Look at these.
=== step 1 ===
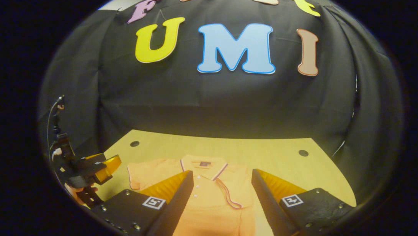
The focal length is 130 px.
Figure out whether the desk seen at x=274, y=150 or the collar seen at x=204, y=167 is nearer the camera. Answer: Going with the collar.
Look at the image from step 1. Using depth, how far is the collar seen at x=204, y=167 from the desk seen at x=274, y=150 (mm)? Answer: About 326 mm apart.
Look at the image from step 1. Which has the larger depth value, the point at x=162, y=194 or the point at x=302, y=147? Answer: I think the point at x=302, y=147.
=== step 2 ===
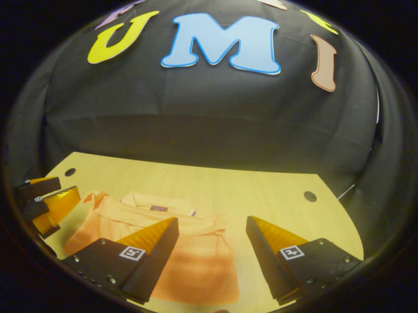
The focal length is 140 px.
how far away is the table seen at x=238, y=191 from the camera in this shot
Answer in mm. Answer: 367 mm, roughly.
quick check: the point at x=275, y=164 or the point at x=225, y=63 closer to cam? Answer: That's the point at x=225, y=63.
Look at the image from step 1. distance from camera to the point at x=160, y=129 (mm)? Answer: Around 676 mm.
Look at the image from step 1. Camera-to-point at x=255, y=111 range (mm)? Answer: I'd say 559 mm.
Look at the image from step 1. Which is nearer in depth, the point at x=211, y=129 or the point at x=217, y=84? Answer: Going with the point at x=217, y=84.
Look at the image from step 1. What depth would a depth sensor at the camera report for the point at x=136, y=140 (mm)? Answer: It's roughly 575 mm from the lens.
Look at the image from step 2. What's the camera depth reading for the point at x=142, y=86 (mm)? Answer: It's about 340 mm away.
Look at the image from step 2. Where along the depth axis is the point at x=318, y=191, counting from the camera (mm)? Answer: Its depth is about 373 mm.
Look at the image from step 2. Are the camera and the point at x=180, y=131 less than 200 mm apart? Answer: No
